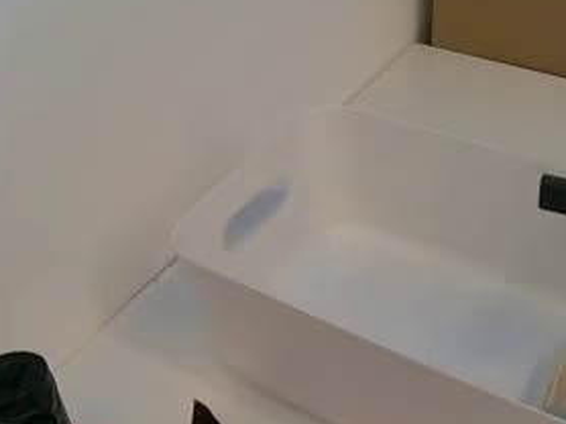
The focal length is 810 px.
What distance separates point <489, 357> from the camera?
567 millimeters
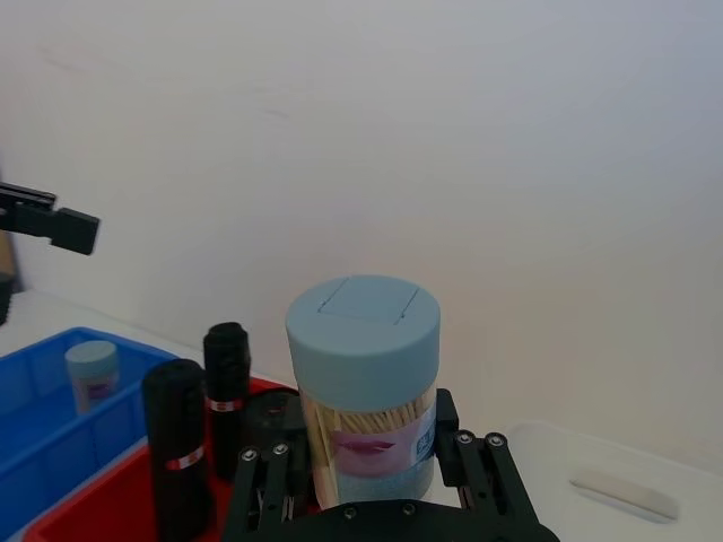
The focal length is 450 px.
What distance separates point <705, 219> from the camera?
362 millimeters
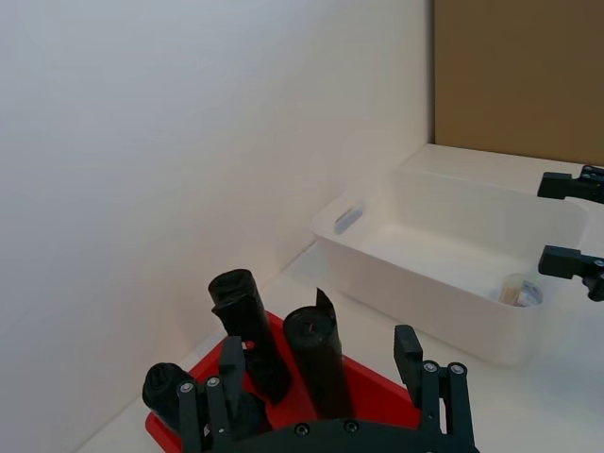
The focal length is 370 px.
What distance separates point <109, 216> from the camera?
409 millimeters
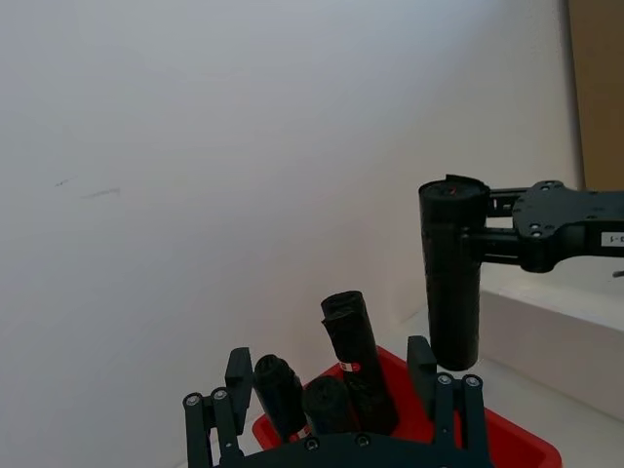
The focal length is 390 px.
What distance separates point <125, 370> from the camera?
447 millimeters
